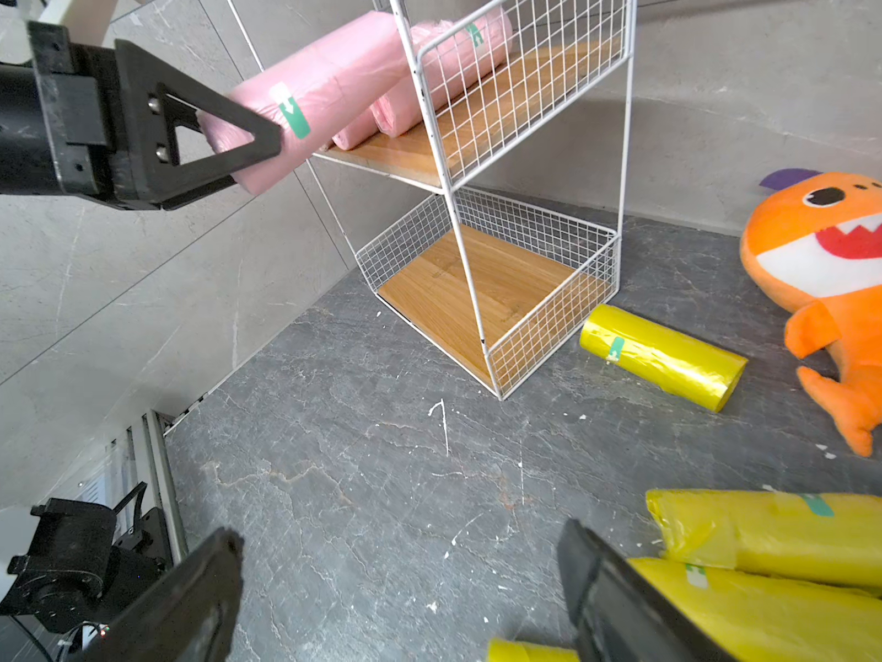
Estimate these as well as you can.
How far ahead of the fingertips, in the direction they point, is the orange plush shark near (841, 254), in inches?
9.1 inches
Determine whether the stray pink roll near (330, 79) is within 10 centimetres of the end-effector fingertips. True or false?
false
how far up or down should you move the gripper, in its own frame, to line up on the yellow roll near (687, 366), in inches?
3.3 inches down
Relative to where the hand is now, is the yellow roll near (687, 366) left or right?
right
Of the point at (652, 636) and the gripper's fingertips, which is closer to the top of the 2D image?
the gripper's fingertips
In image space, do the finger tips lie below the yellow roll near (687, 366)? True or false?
true
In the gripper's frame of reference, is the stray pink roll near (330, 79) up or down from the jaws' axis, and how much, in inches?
4.5 inches up
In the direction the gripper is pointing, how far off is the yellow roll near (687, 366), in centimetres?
21.8 centimetres
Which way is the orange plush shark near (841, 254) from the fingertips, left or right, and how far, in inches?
13.6 inches to the right
